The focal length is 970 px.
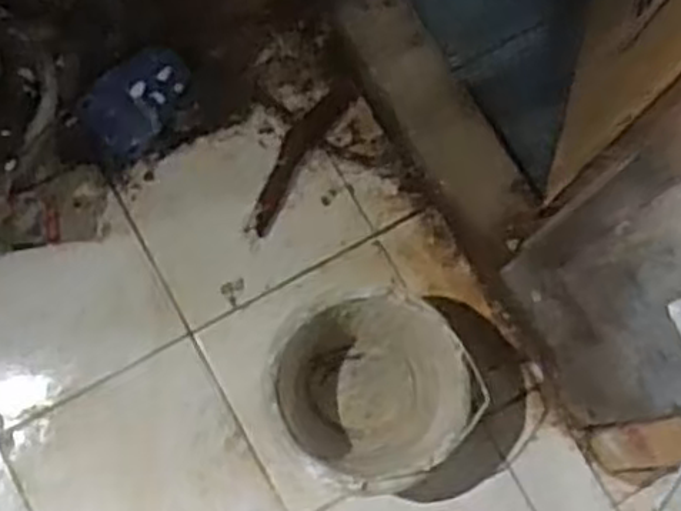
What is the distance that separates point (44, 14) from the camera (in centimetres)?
127.3

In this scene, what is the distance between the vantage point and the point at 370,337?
4.478 feet

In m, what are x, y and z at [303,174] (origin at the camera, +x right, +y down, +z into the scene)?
(-0.055, -0.119, 1.424)

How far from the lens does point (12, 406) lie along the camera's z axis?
1.347m

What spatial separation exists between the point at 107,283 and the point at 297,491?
1.306 ft

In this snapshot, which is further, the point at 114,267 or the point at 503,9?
the point at 503,9

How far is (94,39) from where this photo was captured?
1332 millimetres

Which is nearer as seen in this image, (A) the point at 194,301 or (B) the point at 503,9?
(A) the point at 194,301

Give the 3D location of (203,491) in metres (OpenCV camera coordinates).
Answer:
(-0.188, 0.324, 1.322)

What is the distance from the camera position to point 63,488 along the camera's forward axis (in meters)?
1.326

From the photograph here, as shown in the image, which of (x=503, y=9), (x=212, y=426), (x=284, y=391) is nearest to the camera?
(x=284, y=391)

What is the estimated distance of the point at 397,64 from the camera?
1.356 metres

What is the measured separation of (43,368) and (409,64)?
0.670 metres

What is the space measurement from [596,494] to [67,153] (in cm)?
87.9

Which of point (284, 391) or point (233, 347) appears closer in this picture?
point (284, 391)

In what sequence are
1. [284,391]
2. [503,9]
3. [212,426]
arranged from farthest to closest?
1. [503,9]
2. [212,426]
3. [284,391]

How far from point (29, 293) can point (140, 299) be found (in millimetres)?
159

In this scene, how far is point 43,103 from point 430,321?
0.581m

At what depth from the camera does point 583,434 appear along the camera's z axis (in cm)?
135.6

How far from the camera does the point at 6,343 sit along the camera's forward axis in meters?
1.358

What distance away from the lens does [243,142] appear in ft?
4.673

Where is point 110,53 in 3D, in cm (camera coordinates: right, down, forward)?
(-32.2, -28.3, 134.6)

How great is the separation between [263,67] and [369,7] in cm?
18.8
